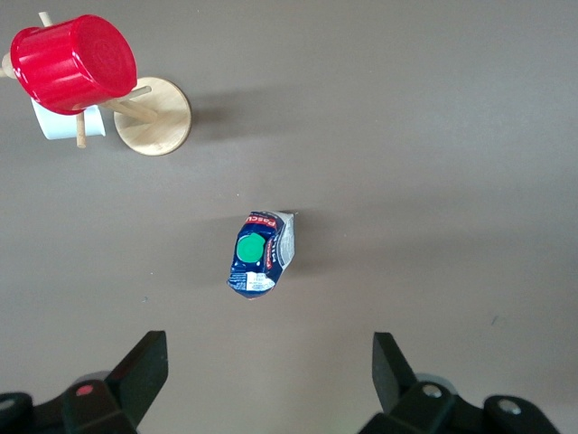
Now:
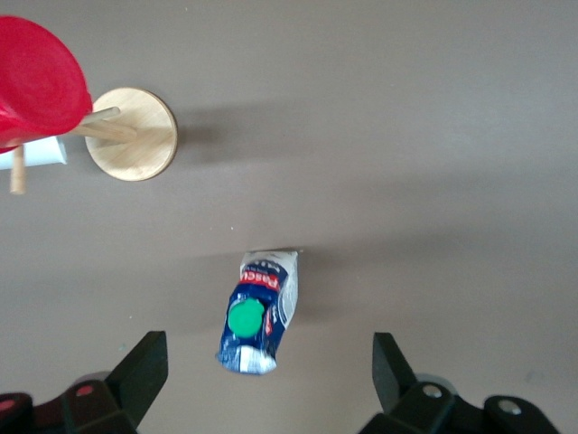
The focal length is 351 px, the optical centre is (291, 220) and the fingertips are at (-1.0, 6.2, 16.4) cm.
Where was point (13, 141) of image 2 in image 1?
[83, 104]
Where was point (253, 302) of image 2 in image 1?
[256, 236]
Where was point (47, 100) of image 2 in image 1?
[112, 72]
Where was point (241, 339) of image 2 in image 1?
[247, 265]
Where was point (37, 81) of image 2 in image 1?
[106, 58]
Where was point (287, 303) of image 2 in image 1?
[284, 251]
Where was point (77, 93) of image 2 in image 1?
[130, 69]
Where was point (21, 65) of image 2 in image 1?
[97, 47]
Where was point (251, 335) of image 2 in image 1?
[255, 262]
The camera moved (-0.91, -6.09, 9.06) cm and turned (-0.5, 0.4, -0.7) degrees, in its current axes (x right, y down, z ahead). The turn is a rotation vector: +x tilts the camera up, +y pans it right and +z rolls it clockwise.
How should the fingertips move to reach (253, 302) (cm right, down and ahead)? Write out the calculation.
Match in image 1: (256, 236)
Lens distortion: small
Without the rotation = (256, 236) rotated by (0.5, -0.4, 0.7) degrees = (253, 232)
Disparity in y = 232 - 302 = -70 px
Pixels from centre = 232 - 220 = 12 px
Depth = (focal length × move down - pixels from centre × move ahead) / disparity = (351 × (-6.09) - 12 × 9.06) / (-70) = (-2137.59 - 108.72) / (-70) = -2246.31 / (-70) = 32.1 cm
Right of the camera = (x - centre x) × depth / focal length = (253 - 291) × 32.1 / 351 = -3.5 cm
Down from the camera = (y - centre y) × depth / focal length = (302 - 220) × 32.1 / 351 = 7.5 cm
From the fingertips = (right, down, depth) - fingertips = (-3.5, 7.5, 32.1) - (-1.0, 6.2, 16.4) = (-2.5, 1.3, 15.7) cm
Would the fingertips close on that exact spot? no
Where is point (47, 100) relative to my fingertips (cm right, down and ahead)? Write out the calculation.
Match in image 1: (112, 72)
Lens distortion: small
Without the rotation = (112, 72) rotated by (0.5, -0.4, 0.7) degrees = (110, 66)
Disparity in x = 110 - 47 = 63 px
Pixels from centre = 110 - 291 = -181 px
Depth = (focal length × move right - pixels from centre × move ahead) / disparity = (351 × (-0.91) - (-181) × 9.06) / 63 = (-319.41 - (-1639.86)) / 63 = 1320.45 / 63 = 21.0 cm
Right of the camera ≈ -14.8 cm
Down from the camera ≈ -7.3 cm
From the fingertips = (right, down, depth) - fingertips = (-14.8, -7.3, 21.0) - (-1.0, 6.2, 16.4) = (-13.8, -13.5, 4.6) cm
Would the fingertips close on that exact spot? no
